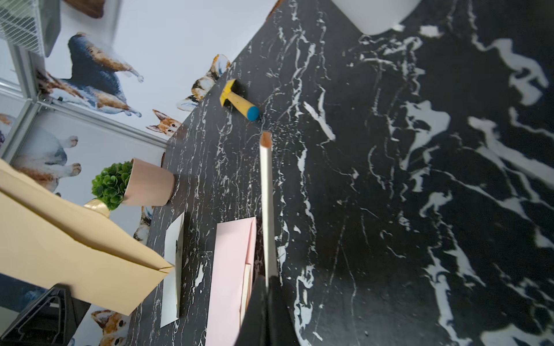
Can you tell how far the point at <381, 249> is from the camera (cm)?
15.8 cm
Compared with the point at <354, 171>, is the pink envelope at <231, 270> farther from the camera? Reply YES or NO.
YES
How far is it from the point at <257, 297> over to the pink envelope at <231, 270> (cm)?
23.9 cm
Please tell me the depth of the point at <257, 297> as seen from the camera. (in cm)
7.9 cm
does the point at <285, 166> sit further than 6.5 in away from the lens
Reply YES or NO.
YES
